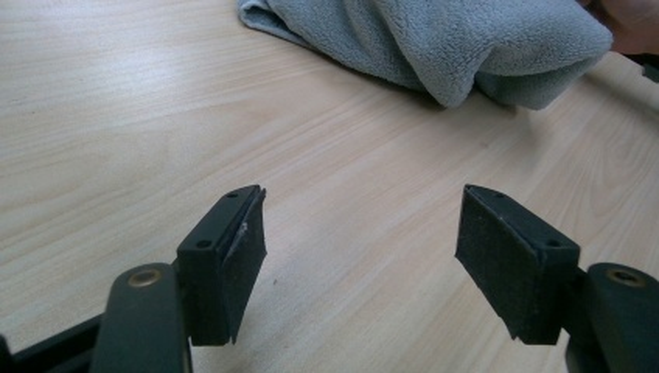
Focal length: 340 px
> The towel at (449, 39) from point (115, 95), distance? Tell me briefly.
Looks like 18.6 cm.
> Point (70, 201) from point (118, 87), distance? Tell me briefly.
Looks like 7.3 cm.
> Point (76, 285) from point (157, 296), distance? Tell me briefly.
Looks like 7.9 cm.
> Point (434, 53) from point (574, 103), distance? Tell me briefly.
Looks like 22.3 cm.
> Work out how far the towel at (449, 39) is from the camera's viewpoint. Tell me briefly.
Roughly 19.5 cm.
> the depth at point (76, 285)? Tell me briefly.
Roughly 11.6 cm from the viewpoint.
